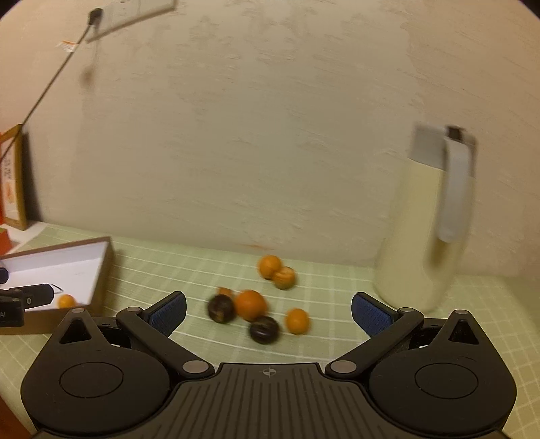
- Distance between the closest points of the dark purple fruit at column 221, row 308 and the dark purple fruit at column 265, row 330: 3.4 centimeters
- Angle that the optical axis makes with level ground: 24°
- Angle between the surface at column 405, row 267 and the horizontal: 90°
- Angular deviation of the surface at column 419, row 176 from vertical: 11°
